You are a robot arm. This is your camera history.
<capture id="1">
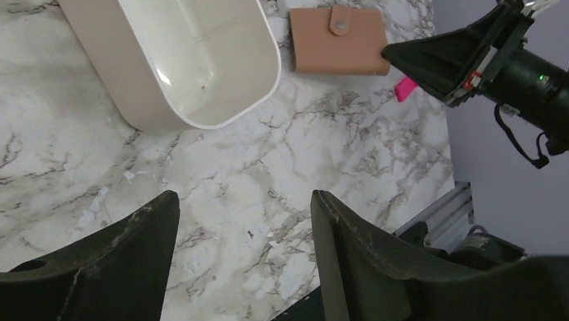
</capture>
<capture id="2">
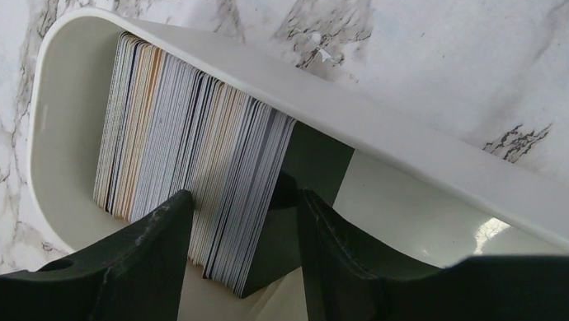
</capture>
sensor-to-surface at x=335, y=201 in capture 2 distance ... 7.2 in
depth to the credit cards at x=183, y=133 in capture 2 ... 5.7 in
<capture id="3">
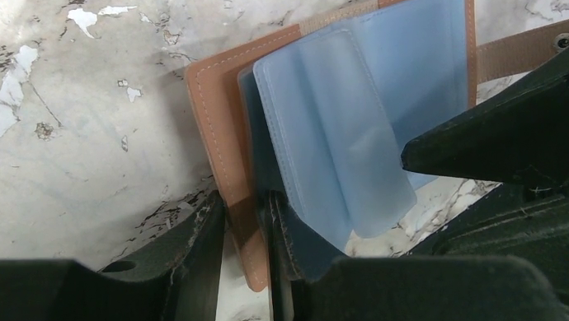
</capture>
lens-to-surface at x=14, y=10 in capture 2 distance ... 9.4 in
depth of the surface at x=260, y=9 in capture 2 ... 6.9 in
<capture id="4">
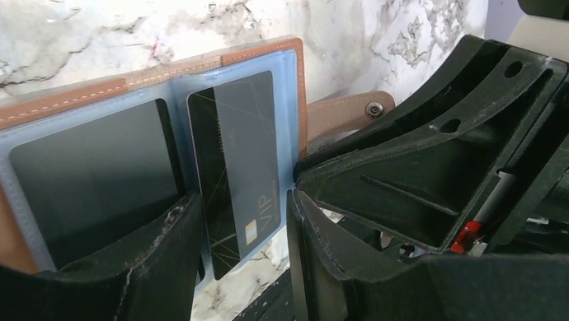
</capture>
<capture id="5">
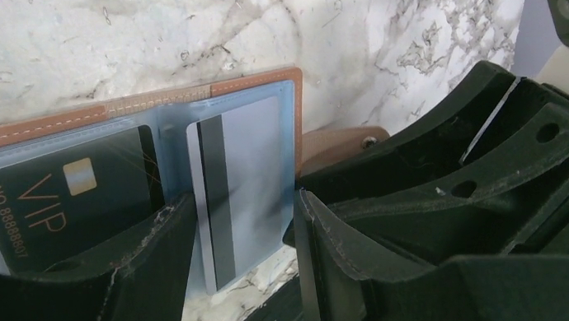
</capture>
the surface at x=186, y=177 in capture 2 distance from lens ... 5.8 in
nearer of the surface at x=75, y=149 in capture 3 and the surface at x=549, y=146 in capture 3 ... the surface at x=75, y=149 in capture 3
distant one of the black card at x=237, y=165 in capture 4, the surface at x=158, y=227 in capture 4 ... the black card at x=237, y=165 in capture 4
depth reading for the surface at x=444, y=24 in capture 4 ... 15.0 in
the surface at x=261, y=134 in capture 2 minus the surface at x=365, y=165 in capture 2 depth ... -1.8 in
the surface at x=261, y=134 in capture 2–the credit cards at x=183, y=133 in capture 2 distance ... 1.5 in
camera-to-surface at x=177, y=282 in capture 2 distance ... 4.5 in
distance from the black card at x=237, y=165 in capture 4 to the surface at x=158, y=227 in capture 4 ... 2.5 in
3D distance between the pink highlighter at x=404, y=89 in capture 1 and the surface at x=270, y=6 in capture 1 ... 11.3 in
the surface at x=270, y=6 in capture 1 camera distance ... 14.6 in
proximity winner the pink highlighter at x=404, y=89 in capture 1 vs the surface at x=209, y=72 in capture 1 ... the surface at x=209, y=72 in capture 1
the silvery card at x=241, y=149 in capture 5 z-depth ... 6.2 in
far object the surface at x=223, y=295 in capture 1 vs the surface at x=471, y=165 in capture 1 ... the surface at x=471, y=165 in capture 1
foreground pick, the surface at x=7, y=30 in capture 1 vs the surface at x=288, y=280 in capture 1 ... the surface at x=7, y=30 in capture 1
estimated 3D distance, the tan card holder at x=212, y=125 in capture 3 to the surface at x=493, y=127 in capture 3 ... 4.2 in
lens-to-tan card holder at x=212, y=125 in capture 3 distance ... 5.0 in
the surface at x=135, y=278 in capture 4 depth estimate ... 2.6 in
